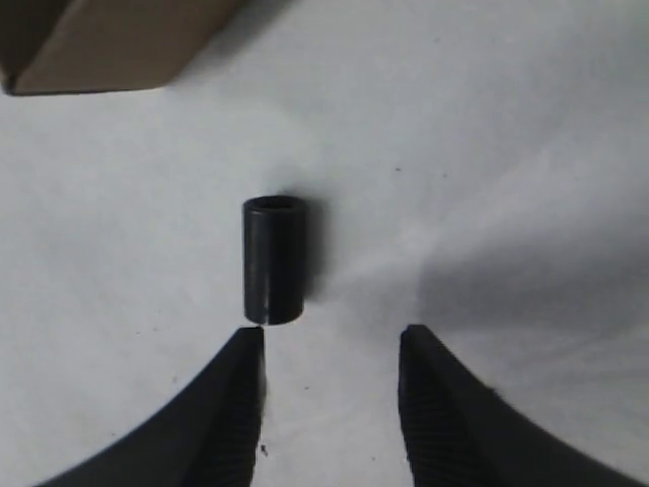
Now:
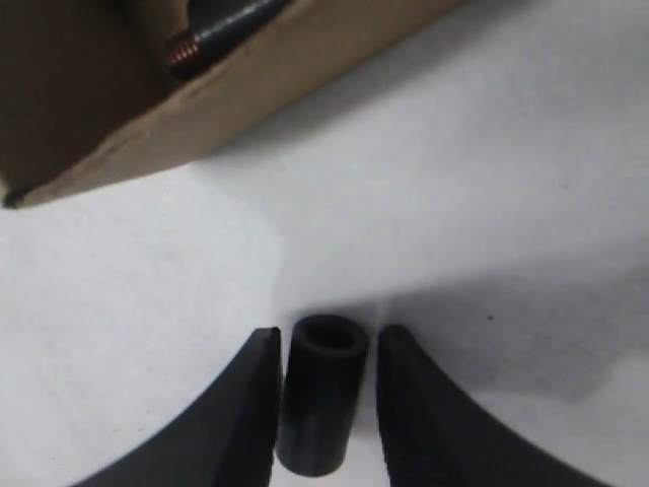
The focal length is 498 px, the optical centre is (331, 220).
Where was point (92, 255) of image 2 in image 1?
[91, 184]
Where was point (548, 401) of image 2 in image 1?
[443, 239]
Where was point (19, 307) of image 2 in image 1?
[46, 241]
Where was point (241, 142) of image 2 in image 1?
[180, 65]
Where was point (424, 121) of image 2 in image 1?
[307, 15]
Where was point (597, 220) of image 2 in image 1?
[451, 69]
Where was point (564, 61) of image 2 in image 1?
out of view
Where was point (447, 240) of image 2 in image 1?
[342, 114]
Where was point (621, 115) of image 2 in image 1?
out of view
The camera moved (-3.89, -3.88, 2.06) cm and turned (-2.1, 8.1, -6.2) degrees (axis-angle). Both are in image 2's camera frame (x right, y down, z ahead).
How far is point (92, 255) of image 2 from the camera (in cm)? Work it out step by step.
Same point in image 1: (91, 184)
Lens distortion: small
Corrected for the turn = (91, 184) rotated by (2.1, -8.1, 6.2) degrees = (3, 130)
Parallax in y = 130 − 255 = -125 px
Pixels from centre = 130 − 220 = -90 px
Depth = (focal length × move down − pixels from centre × move ahead) / parallax = (498 × (-3.88) − (-90) × 2.06) / (-125) = (-1932.24 − (-185.4)) / (-125) = -1746.84 / (-125) = 14.0 cm
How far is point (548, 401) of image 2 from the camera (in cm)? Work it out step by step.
Same point in image 1: (443, 239)
Lens distortion: small
Corrected for the turn = (443, 239) rotated by (2.1, -8.1, 6.2) degrees = (369, 228)
Parallax in x = 369 − 548 = -179 px
Pixels from centre = 369 − 331 = 38 px
Depth = (focal length × move right − pixels from centre × move ahead) / parallax = (498 × (-3.89) − 38 × 2.06) / (-179) = (-1937.22 − 78.28) / (-179) = -2015.5 / (-179) = 11.3 cm
